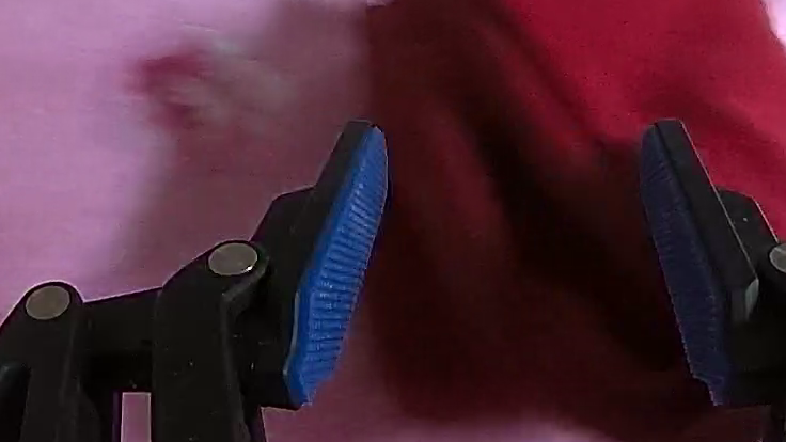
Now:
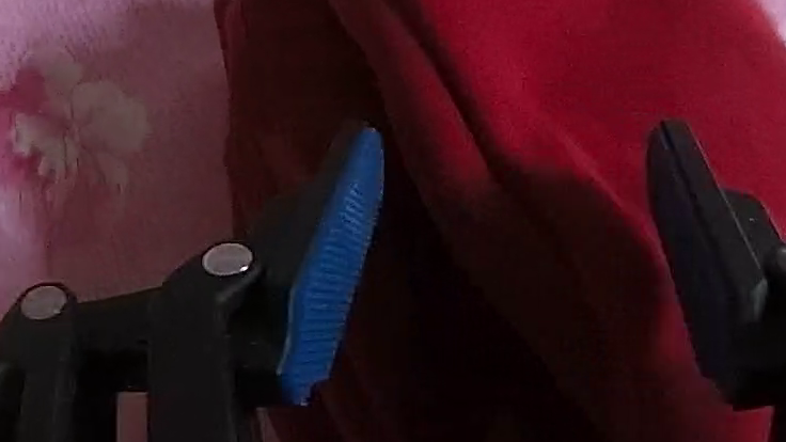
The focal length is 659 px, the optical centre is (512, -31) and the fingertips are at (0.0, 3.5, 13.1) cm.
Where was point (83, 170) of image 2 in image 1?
[234, 122]
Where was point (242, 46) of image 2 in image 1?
[377, 44]
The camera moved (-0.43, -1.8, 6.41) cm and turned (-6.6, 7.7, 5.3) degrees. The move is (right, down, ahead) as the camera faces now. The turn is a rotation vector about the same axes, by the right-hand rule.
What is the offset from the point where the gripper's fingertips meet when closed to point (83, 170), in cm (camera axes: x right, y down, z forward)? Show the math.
Same point in image 1: (234, 122)
Lens distortion: too large to triangulate
Depth by eye ~ 16.8 cm
Right of the camera ~ -13.5 cm
Down from the camera ~ 6.3 cm
From the fingertips = (right, down, depth) - fingertips = (-13.5, 6.3, 16.8) - (0.0, 3.5, 13.1) = (-13.5, 2.8, 3.7) cm
Would closing now pinch that exact spot? no
